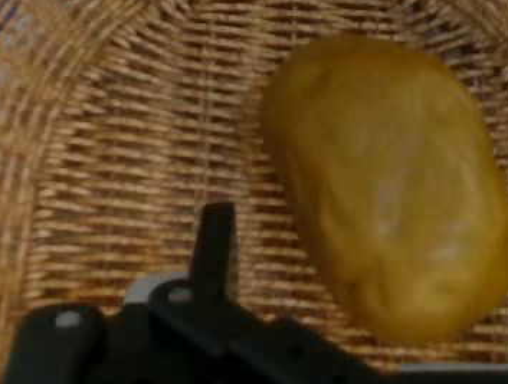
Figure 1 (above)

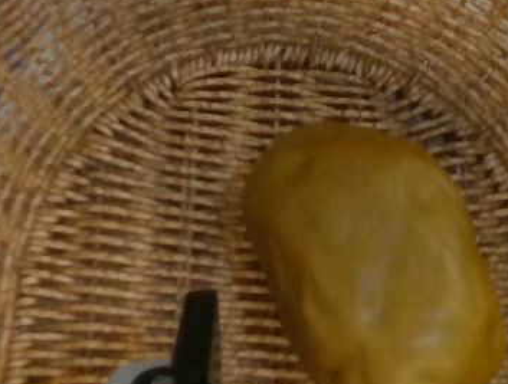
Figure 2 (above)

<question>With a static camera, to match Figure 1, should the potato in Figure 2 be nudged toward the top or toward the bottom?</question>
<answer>toward the top</answer>
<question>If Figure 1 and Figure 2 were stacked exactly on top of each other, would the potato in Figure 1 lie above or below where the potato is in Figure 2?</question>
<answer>above</answer>
